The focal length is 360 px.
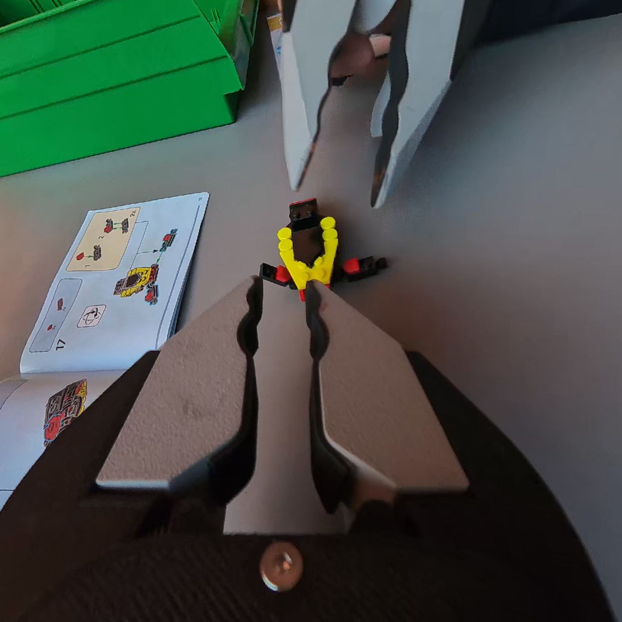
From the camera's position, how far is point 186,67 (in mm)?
247

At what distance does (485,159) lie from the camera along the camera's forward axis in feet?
0.723

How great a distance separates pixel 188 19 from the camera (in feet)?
0.722

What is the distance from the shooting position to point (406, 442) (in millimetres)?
72

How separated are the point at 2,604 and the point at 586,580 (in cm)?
8.2

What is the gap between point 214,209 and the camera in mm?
247

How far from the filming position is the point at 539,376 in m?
0.157

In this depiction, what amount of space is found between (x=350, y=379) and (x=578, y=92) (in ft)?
0.841

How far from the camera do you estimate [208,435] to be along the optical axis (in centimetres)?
7.1

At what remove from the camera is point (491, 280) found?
18.2 centimetres

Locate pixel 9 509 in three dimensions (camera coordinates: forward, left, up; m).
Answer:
(0.056, 0.050, -0.033)

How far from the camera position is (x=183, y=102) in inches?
10.66

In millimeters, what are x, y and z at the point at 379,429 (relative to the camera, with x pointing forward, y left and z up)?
(75, -14, -24)

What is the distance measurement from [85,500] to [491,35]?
0.349 m

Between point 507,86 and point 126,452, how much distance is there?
0.979 ft

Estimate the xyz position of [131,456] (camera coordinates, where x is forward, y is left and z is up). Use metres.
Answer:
(0.066, 0.034, -0.028)

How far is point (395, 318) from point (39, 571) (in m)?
0.159
